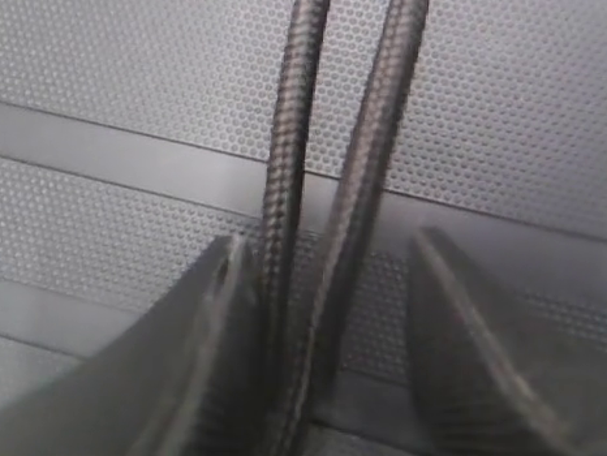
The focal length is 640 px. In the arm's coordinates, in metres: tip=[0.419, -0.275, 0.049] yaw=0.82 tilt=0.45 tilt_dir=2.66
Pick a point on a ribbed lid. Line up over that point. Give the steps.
Ribbed lid: pixel (562, 102)
Going straight down, the gripper lands at: (341, 294)
Gap right in the image: about 0.045 m
Gap up in the image: about 0.041 m
Image right, in the arm's axes = (cos(yaw), sin(yaw)) = (cos(0.82), sin(0.82)) = (0.682, 0.731)
Image up, in the arm's axes = (-sin(yaw), cos(yaw)) = (-0.731, 0.682)
Move = gap right * image right + gap up * image up = 0.045 * (0.682, 0.731) + 0.041 * (-0.731, 0.682) = (0.001, 0.061) m
New position = tip + move = (0.419, -0.275) + (0.001, 0.061) = (0.420, -0.214) m
Distance to move = sqrt(0.001^2 + 0.061^2) = 0.061 m
Lined up before moving (within 0.02 m)? 0.061 >= 0.02, so no
